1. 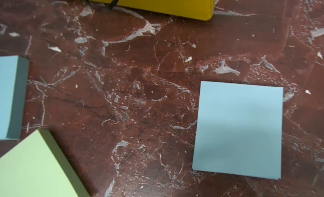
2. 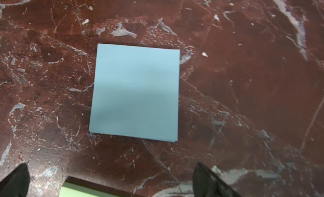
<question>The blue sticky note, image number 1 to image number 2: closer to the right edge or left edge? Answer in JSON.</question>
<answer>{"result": "left edge"}</answer>
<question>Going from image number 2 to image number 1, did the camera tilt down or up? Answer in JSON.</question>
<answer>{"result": "up"}</answer>
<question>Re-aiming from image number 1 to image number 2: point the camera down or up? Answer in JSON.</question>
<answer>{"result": "down"}</answer>
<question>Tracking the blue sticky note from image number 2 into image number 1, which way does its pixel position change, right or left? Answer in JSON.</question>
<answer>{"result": "right"}</answer>
